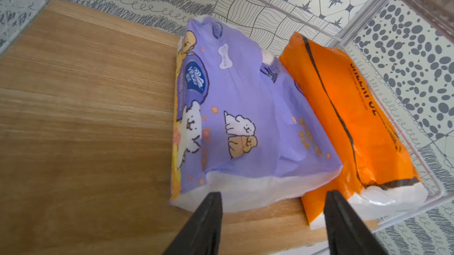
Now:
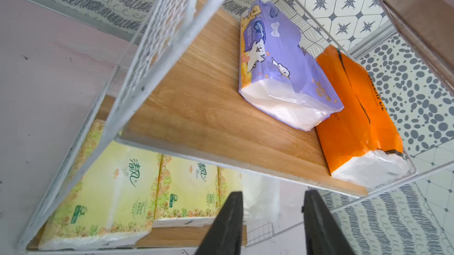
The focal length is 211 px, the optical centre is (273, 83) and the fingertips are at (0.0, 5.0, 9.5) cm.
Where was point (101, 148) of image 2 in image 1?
out of view
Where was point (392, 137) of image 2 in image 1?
[391, 157]
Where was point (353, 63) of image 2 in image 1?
[326, 49]
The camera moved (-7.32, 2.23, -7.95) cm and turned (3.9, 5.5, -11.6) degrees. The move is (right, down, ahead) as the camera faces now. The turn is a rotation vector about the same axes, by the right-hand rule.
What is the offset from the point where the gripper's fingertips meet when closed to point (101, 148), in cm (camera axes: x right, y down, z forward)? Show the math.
Same point in image 1: out of view, so can't triangulate
Estimated depth ≈ 11.2 cm
Right of the camera ≈ -9.2 cm
Down from the camera ≈ 3.3 cm
Offset = (right, down, depth) - fingertips = (-9.2, 3.3, 11.2) - (0.0, 5.0, 9.5) = (-9.2, -1.7, 1.7) cm
Would closing now pinch that exact spot? no
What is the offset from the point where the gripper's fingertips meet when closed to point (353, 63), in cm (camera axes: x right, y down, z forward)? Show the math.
Same point in image 1: (326, 49)
Lens distortion: small
Without the rotation = (326, 49) rotated by (-3.9, -5.5, 11.6) degrees = (309, 73)
Disparity in x = 309 - 353 = -44 px
Pixels from centre = 309 - 273 = 36 px
Depth = (focal length * move right - pixels from centre * move ahead) / disparity = (211 * (-7.32) - 36 * (-7.95)) / (-44) = (-1544.52 - (-286.2)) / (-44) = -1258.32 / (-44) = 28.6 cm
Right of the camera = (x - centre x) * depth / focal length = (353 - 273) * 28.6 / 211 = 10.8 cm
Down from the camera = (y - centre y) * depth / focal length = (63 - 83) * 28.6 / 211 = -2.7 cm
Offset = (right, down, depth) - fingertips = (10.8, -2.7, 28.6) - (0.0, 5.0, 9.5) = (10.8, -7.7, 19.1) cm
Would closing now pinch that exact spot? no
